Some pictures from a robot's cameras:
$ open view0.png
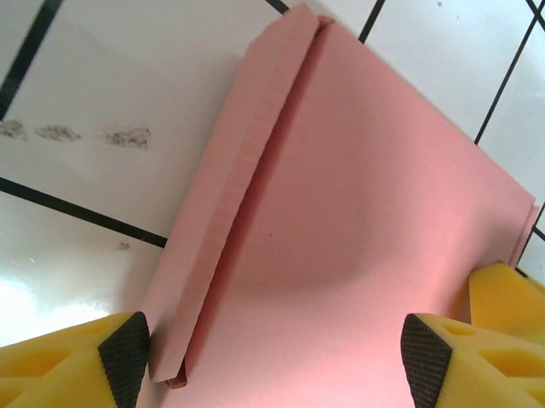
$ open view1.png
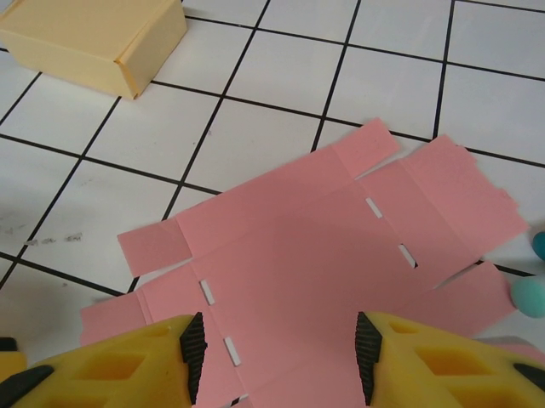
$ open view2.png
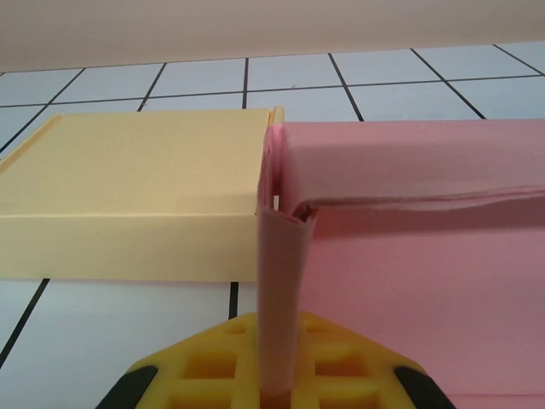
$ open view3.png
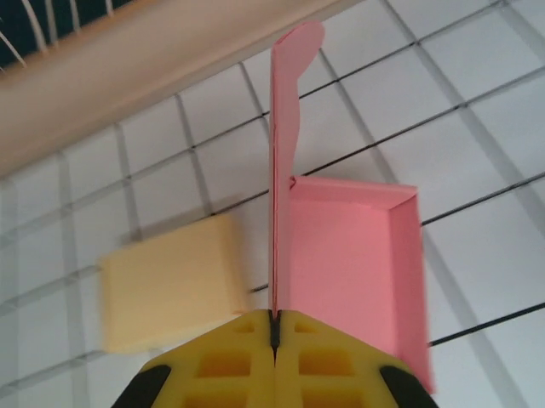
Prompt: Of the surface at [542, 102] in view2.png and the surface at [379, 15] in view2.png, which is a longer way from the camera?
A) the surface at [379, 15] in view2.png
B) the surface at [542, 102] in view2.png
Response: A) the surface at [379, 15] in view2.png

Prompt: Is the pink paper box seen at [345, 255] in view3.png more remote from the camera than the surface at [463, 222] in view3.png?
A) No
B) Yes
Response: A) No

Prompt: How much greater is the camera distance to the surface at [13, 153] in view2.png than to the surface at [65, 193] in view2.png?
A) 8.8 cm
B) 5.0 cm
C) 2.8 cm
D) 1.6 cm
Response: C) 2.8 cm

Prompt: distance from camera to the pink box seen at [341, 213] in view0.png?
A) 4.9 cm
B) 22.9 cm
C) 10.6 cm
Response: C) 10.6 cm

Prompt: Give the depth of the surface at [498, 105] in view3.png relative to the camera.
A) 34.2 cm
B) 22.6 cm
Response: A) 34.2 cm

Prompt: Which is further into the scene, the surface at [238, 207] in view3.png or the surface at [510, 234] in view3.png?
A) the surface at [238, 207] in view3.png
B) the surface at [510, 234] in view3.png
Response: A) the surface at [238, 207] in view3.png

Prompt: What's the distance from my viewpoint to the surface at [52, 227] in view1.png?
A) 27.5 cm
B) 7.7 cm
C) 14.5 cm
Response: A) 27.5 cm

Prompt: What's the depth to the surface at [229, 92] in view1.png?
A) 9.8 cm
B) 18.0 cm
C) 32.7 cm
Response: C) 32.7 cm

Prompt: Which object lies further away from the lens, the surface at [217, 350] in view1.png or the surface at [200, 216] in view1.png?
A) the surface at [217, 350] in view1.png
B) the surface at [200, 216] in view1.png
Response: B) the surface at [200, 216] in view1.png

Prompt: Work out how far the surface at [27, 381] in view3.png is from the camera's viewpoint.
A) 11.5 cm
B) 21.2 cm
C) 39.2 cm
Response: C) 39.2 cm

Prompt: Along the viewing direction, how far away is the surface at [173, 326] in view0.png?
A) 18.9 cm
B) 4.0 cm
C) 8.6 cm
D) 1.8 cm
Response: C) 8.6 cm

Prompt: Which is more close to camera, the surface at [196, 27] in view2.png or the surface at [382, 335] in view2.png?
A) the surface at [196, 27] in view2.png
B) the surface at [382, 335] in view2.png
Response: B) the surface at [382, 335] in view2.png

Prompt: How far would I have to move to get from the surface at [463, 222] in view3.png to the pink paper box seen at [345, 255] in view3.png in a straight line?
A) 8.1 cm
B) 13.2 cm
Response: B) 13.2 cm

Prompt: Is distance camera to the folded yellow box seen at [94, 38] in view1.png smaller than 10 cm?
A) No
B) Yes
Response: A) No

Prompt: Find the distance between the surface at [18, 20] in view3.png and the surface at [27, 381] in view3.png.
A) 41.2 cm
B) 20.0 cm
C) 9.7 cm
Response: A) 41.2 cm

